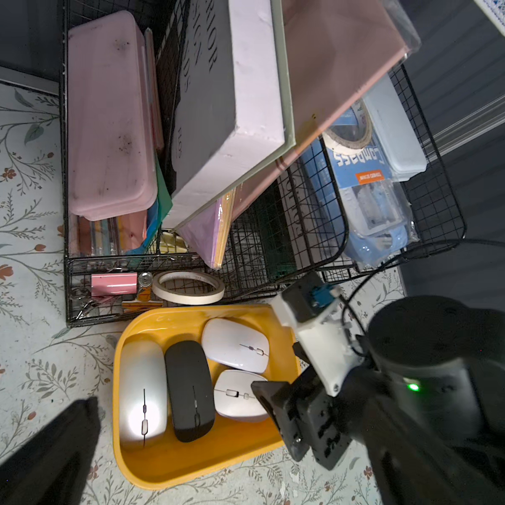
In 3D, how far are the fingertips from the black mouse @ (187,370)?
27.7 centimetres.

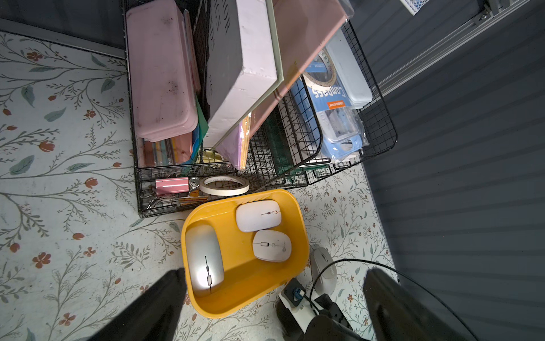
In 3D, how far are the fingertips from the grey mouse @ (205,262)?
27.0 centimetres.

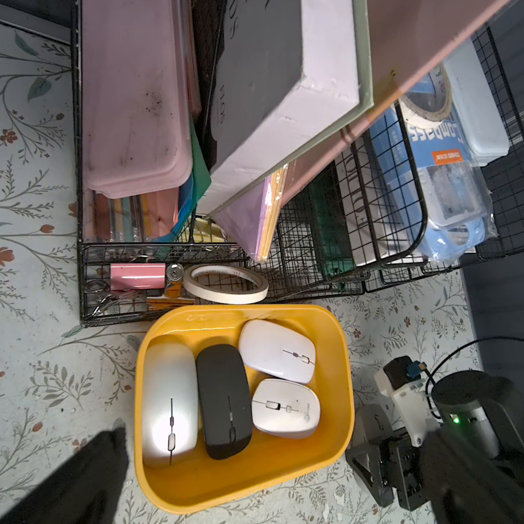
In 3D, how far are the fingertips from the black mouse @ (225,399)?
25.9 centimetres.

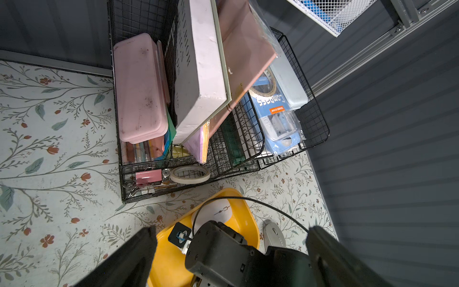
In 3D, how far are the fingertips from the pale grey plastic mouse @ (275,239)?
43.4 centimetres.

